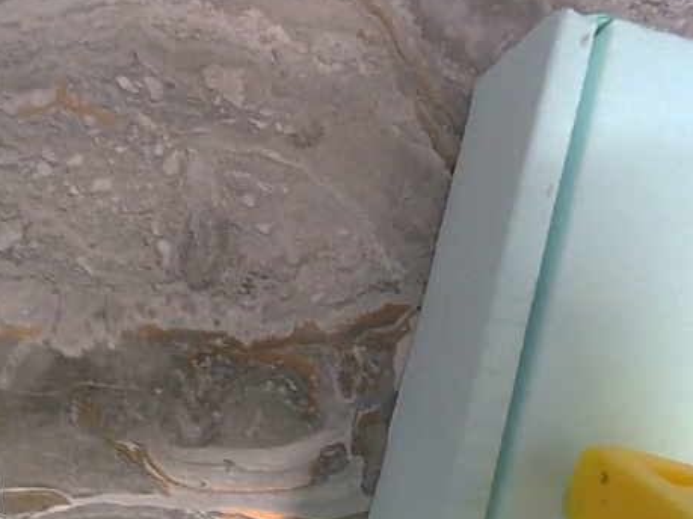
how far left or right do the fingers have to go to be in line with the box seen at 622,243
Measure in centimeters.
5.6 cm right

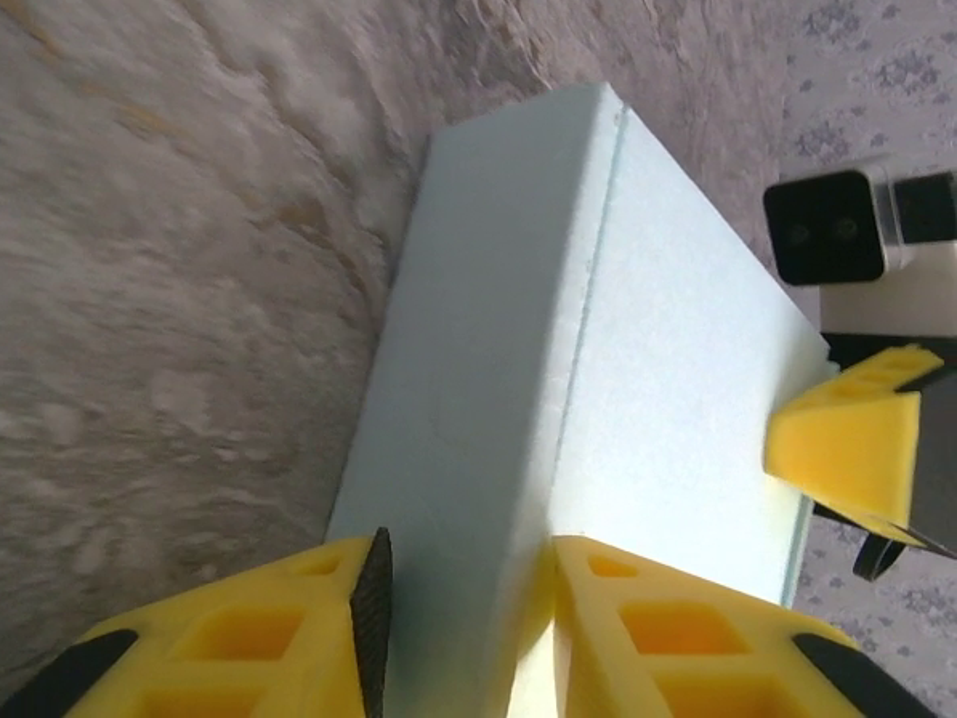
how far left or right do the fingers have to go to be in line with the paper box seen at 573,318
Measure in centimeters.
1.6 cm right

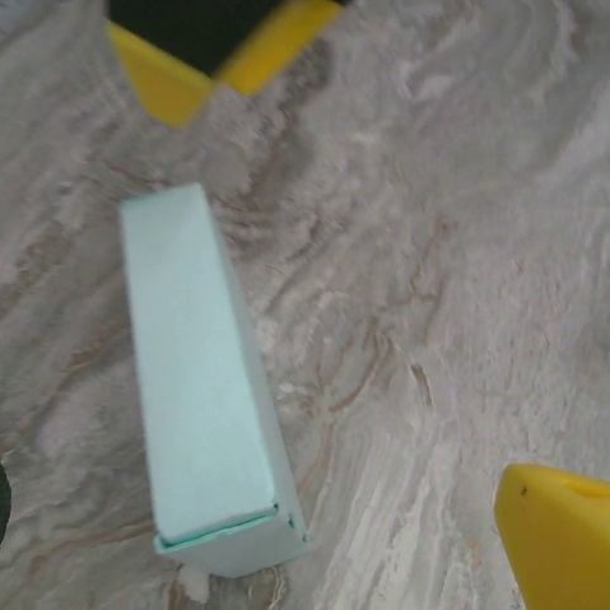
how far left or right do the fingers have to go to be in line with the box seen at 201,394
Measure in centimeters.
1.6 cm left

